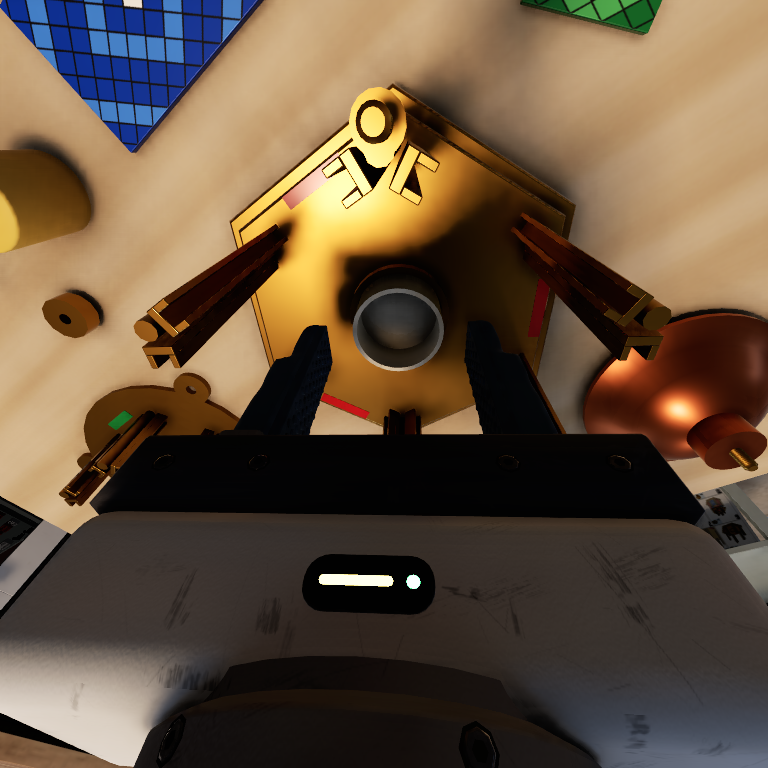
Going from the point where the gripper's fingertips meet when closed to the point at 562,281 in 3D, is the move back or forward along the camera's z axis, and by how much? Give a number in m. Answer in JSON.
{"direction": "back", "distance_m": 0.034}

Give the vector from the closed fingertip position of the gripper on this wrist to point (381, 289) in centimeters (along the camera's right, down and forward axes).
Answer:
(-0.7, -2.4, 0.1)

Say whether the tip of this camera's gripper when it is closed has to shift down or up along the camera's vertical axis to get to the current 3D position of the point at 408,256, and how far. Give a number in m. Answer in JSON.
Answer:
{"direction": "up", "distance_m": 0.044}

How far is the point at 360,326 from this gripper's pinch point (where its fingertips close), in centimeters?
3.1

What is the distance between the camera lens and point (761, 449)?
7.34 inches

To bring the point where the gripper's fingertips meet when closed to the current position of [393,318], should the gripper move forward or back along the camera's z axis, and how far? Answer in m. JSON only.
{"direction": "forward", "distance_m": 0.028}

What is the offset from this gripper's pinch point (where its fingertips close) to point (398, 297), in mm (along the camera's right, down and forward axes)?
(2, -26, 21)

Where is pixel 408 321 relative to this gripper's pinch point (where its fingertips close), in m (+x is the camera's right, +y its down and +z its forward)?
(0.007, -0.015, 0.028)

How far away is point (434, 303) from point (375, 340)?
4.5 centimetres

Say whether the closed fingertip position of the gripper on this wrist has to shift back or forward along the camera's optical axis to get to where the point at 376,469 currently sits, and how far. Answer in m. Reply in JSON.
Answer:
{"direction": "back", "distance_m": 0.092}

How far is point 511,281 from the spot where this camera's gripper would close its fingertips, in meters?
0.069

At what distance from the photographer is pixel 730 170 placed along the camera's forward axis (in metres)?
0.164

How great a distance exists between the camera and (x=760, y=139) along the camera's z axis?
157mm

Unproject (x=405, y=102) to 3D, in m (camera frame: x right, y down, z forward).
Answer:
(0.009, -0.115, 0.147)

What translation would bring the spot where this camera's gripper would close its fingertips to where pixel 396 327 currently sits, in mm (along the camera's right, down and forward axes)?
(1, -12, 30)

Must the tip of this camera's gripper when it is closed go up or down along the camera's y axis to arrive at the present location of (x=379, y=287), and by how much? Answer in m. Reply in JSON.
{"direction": "up", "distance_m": 0.026}

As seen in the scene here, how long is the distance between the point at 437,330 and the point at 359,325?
0.040 metres

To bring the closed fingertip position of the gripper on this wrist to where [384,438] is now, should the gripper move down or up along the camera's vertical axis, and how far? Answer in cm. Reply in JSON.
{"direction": "down", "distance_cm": 3.1}

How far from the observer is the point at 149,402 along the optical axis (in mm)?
257

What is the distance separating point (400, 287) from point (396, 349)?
0.149ft
